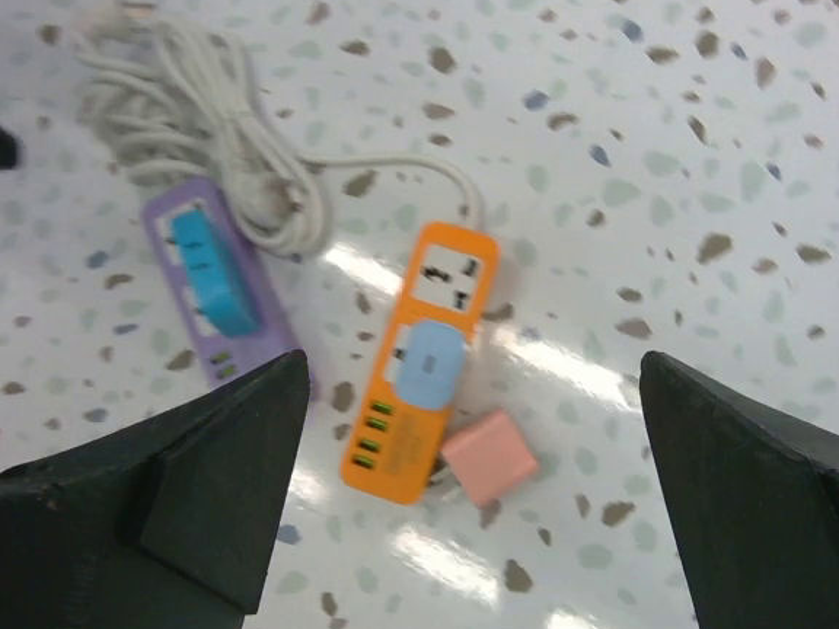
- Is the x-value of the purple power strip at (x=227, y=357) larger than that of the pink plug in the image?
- No.
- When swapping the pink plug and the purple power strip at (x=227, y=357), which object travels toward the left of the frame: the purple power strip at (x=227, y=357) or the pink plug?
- The pink plug.
